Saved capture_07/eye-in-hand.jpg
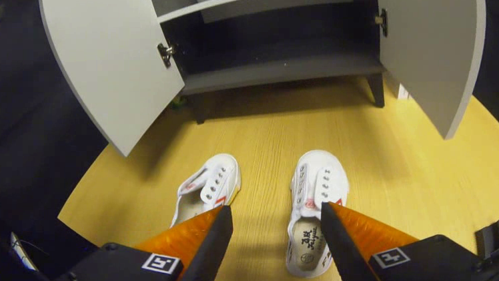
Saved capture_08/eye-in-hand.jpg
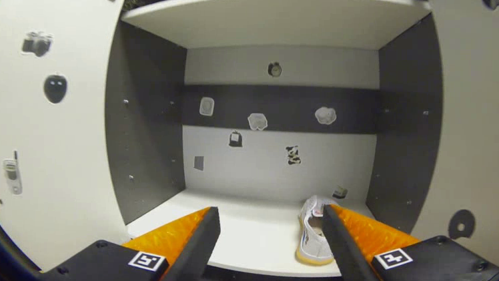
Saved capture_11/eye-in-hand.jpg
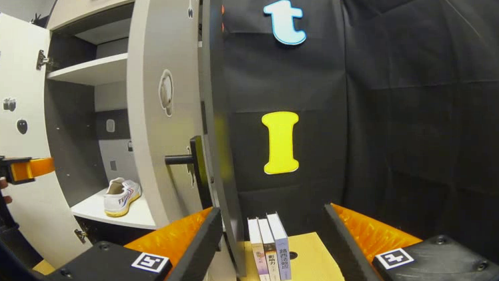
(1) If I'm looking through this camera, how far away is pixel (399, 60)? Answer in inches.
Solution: Close to 24.2 inches.
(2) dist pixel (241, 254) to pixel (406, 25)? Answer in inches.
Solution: Roughly 41.6 inches in a straight line.
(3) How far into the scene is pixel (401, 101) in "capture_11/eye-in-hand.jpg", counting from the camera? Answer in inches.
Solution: About 25.9 inches.
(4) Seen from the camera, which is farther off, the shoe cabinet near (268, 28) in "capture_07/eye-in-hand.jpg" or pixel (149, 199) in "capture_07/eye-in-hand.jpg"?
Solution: The shoe cabinet near (268, 28) in "capture_07/eye-in-hand.jpg" is the more distant one.
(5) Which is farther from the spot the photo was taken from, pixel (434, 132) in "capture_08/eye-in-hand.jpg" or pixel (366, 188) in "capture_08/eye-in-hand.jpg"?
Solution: Pixel (366, 188) in "capture_08/eye-in-hand.jpg", by depth.
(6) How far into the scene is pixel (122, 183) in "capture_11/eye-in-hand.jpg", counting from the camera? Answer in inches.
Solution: Approximately 22.9 inches.
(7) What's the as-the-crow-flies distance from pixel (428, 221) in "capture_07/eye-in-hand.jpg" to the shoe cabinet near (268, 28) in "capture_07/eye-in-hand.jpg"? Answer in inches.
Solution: Around 28.0 inches, point to point.
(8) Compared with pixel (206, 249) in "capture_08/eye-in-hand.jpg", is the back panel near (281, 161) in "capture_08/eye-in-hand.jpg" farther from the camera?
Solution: yes
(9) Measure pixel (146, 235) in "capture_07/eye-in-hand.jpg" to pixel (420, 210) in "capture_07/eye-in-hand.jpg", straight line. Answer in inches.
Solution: Around 19.2 inches.
